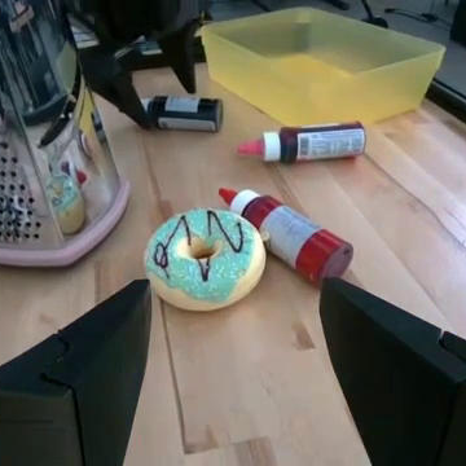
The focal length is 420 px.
Measured at the fingertips, my distance to the doughnut located at (207, 259) is 6.5 in.
For alignment with the bottle located at (293, 238), the direction of travel is right.
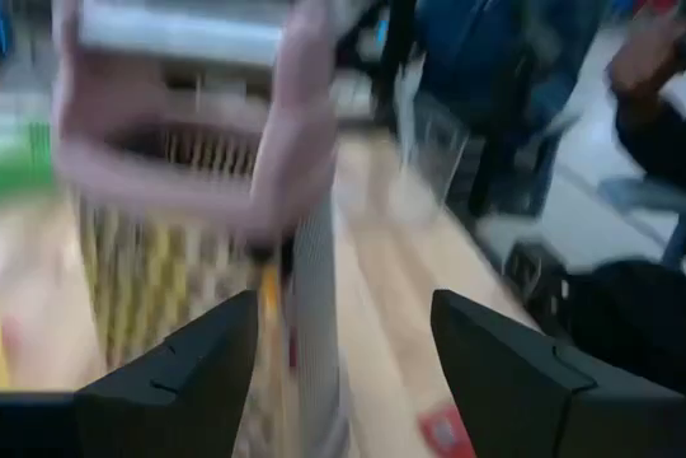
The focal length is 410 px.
Measured at the fingertips, my distance to the blurred grater located at (206, 191) is 2.6 in.
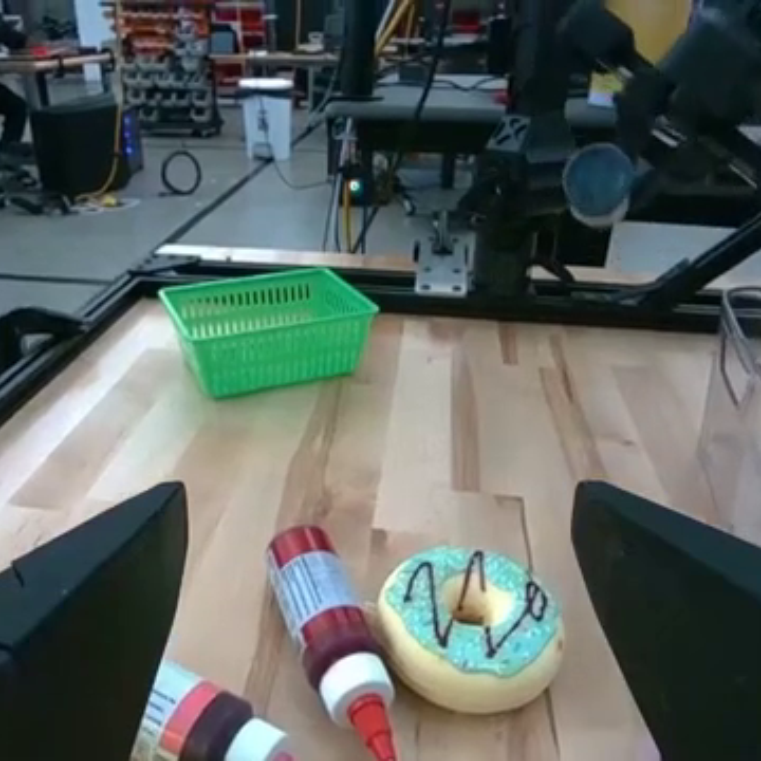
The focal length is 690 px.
Measured at the fingertips, my distance to the red bottle located at (322, 603) is 7.9 in.
